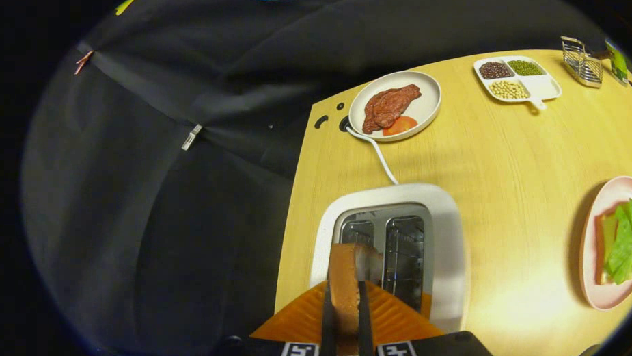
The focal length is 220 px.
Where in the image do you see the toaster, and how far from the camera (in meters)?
(452,248), 0.116 meters

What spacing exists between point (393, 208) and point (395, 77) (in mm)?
440

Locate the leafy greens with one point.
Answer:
[628,242]

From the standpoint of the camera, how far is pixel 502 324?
0.466 ft

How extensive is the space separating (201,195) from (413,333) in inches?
29.69

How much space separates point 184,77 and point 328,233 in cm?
72.3

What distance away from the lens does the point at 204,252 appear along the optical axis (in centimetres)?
63.0

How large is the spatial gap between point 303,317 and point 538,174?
347mm

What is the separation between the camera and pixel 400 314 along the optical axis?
0.085 metres

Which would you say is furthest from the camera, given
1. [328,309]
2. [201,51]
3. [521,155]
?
[201,51]

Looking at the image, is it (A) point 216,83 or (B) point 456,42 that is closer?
(B) point 456,42

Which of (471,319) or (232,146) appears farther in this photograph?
(232,146)

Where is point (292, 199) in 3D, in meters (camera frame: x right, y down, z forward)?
(-0.056, 0.058, 0.528)

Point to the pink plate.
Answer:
[592,283]

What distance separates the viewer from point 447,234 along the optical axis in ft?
0.402

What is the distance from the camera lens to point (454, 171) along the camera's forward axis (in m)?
0.299

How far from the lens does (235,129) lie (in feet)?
2.595

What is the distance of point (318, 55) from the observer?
50.9cm

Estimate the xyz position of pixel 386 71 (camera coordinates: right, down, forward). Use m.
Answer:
(0.179, -0.340, 0.530)

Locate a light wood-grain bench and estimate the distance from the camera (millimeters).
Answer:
(507, 166), 239 millimeters

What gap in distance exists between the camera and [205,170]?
28.44 inches
